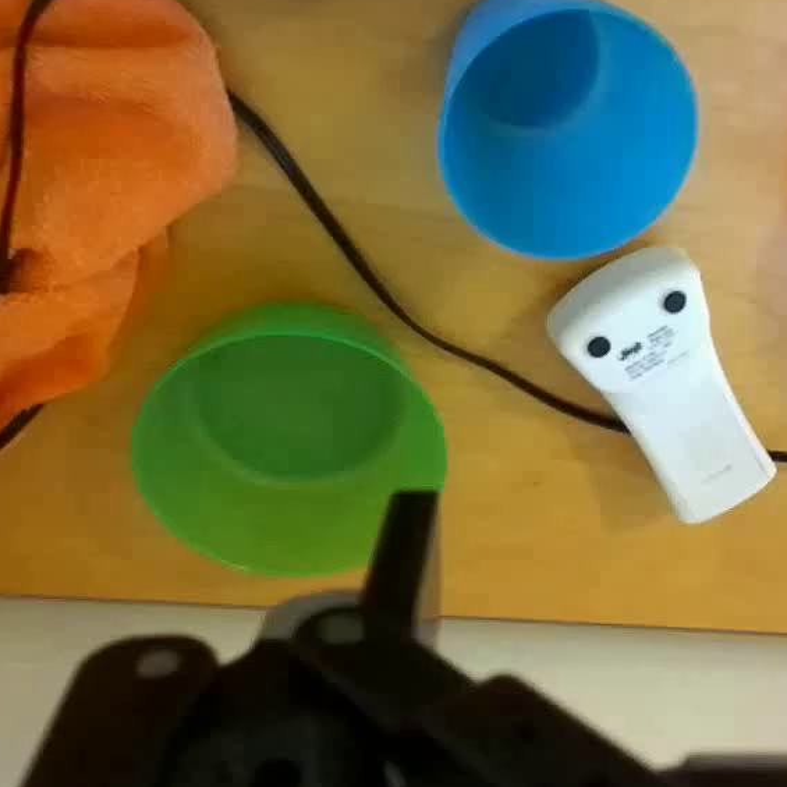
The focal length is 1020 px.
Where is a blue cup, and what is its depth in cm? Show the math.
Location: (570, 99)
Edges: (503, 246), (619, 9)
Apparent size = √((619 - 503)² + (246 - 9)²) = 264 px
Actual size ≈ 9.2 cm
Distance = focal length · actual size / apparent size = 1020 · 9.2 / 264 = 35.5 cm
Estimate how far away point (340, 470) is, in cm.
46.1
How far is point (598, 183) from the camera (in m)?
0.37
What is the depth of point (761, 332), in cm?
45.1
